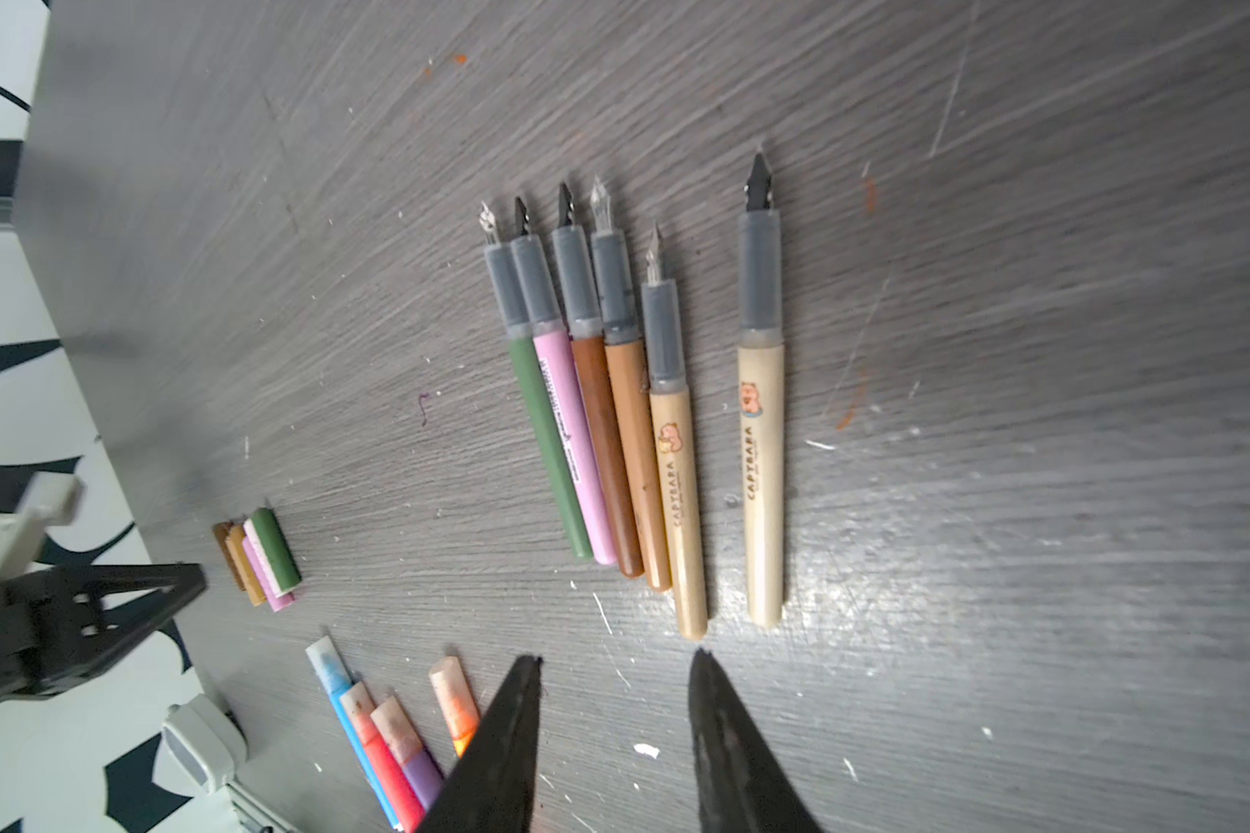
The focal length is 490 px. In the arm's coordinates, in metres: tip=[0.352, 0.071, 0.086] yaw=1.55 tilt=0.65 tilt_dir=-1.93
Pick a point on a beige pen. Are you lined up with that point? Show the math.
Beige pen: pixel (762, 450)
Spot straight below the gripper: (738, 534)
Gap right in the picture ≈ 0.005 m
Gap up in the picture ≈ 0.026 m
Picture right, in the arm's axes = (cos(yaw), sin(yaw)) = (cos(1.55), sin(1.55)) = (0.021, 1.000)
Picture up, in the arm's axes = (-sin(yaw), cos(yaw)) = (-1.000, 0.021)
Move = gap right · picture right + gap up · picture up = 0.005 · (0.021, 1.000) + 0.026 · (-1.000, 0.021) = (-0.026, 0.006) m
Goal = tip + move = (0.352, 0.071) + (-0.026, 0.006) = (0.326, 0.077) m
Length of the move = √((-0.026)² + 0.006²) = 0.027 m
Lined up (within 0.02 m)? 0.027 ≥ 0.02, so no
